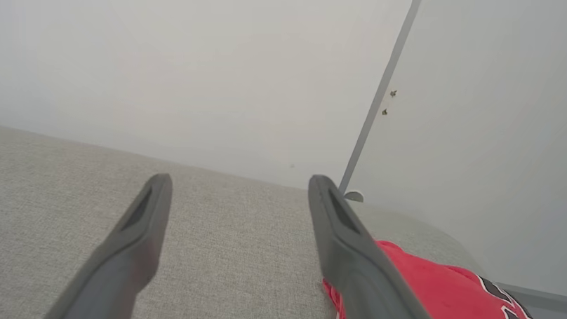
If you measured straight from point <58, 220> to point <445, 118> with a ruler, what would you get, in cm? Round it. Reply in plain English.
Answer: The distance separating point <58, 220> and point <445, 118> is roughly 72cm.
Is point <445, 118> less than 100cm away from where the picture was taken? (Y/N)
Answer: Y
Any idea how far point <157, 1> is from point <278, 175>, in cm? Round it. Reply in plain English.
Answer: From point <157, 1> to point <278, 175> it is 38cm.
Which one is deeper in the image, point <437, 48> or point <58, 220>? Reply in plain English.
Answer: Of the two, point <58, 220> and point <437, 48>, the farther is point <437, 48>.
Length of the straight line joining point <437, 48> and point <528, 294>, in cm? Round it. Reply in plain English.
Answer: The segment joining point <437, 48> and point <528, 294> has a length of 70cm.
